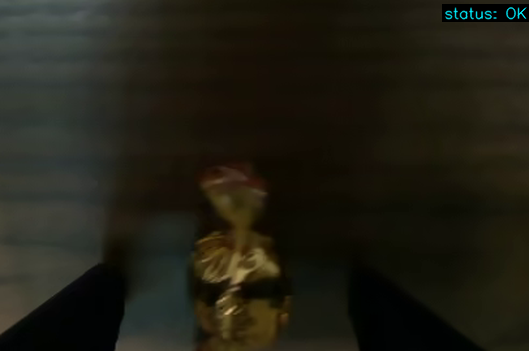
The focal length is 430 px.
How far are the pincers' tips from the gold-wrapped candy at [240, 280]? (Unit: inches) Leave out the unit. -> 0.7
